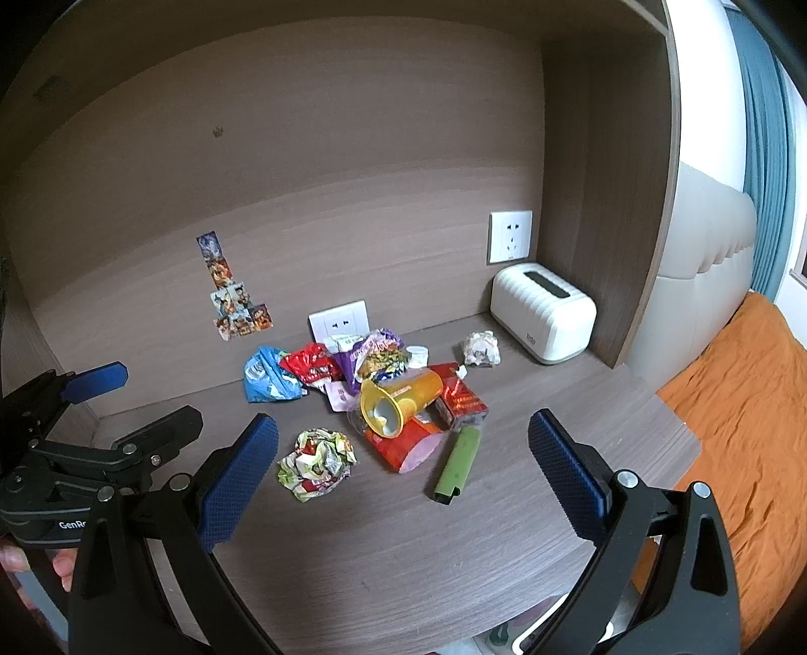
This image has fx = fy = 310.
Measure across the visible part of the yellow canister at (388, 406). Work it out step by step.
Real size ≈ 8.5 cm
Edge pixels: (361, 412), (437, 397)
Size in pixels = √((437 - 361)² + (412 - 397)²) = 77 px
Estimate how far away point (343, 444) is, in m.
0.311
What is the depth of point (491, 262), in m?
0.484
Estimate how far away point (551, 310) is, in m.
0.385
